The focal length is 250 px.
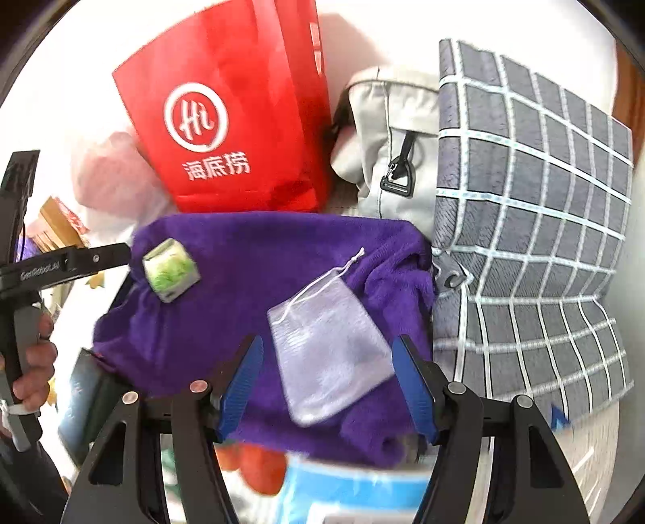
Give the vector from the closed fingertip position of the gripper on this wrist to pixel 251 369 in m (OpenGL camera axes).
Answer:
(-0.032, -0.002, 0.037)

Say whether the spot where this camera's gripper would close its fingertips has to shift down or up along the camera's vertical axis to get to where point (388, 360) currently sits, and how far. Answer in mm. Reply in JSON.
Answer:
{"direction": "down", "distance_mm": 23}

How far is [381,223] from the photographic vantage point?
0.776 feet

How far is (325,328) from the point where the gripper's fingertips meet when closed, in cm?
6.1

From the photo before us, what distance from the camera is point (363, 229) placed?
0.791 feet

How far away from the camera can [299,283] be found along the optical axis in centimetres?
23.8

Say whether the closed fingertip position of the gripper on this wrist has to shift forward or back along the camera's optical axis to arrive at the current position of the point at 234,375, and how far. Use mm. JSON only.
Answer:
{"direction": "back", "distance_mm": 52}

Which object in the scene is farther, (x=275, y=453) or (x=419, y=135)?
(x=419, y=135)

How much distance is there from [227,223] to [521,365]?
1.094 ft

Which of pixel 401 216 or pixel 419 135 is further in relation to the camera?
pixel 401 216

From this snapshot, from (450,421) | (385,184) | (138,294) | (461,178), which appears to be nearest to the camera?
(450,421)

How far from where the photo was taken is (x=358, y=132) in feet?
0.694

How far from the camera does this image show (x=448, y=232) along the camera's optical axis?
16.0 cm

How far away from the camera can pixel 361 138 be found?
0.216 m

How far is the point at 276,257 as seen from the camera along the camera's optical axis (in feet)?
0.862

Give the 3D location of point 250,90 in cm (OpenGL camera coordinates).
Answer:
(-7.0, 16.6, -17.1)

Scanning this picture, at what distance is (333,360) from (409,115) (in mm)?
213

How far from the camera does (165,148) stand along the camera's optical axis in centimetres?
22.9

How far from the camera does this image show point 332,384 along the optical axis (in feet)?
0.544

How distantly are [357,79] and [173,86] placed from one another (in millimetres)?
186

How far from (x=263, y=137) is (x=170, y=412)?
235 mm

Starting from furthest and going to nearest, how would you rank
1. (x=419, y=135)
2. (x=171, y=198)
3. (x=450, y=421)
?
(x=171, y=198)
(x=419, y=135)
(x=450, y=421)

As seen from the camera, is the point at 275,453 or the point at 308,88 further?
the point at 308,88

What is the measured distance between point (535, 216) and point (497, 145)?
67 mm

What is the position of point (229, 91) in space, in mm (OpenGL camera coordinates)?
(-91, 169, -172)

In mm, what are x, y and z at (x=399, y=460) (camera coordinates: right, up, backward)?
(40, -104, -105)

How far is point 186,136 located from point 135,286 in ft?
0.647
